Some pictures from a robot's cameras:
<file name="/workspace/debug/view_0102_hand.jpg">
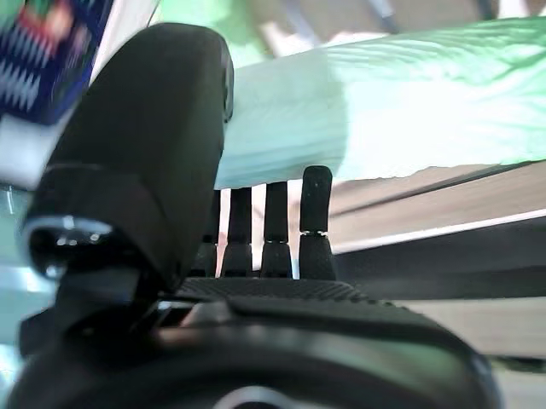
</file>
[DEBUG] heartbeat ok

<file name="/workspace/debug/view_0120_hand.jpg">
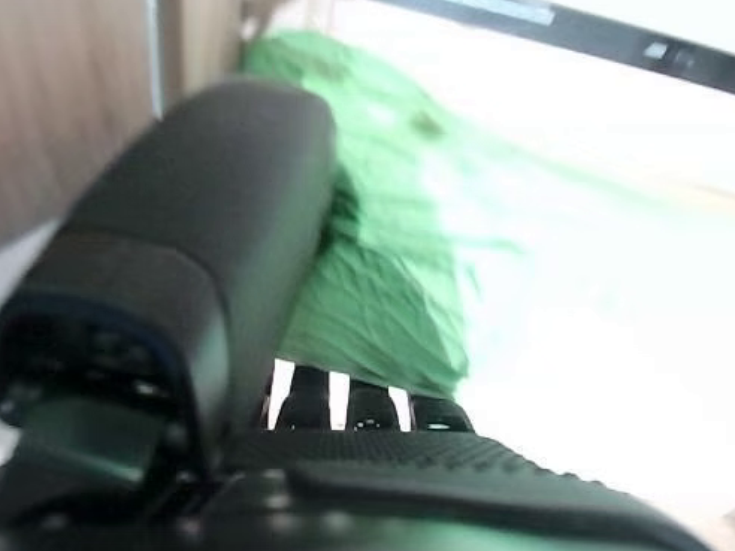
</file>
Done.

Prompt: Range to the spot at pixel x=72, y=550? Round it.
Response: ~4 cm

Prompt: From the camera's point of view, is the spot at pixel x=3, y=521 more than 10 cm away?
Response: Nope

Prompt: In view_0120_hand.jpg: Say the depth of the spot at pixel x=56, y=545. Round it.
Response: ~4 cm

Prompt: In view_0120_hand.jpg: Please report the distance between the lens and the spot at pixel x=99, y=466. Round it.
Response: ~4 cm

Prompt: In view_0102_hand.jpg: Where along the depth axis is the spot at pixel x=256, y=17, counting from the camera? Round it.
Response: ~33 cm

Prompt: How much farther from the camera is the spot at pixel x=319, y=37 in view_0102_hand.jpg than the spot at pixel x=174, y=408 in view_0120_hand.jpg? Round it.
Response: 26 cm

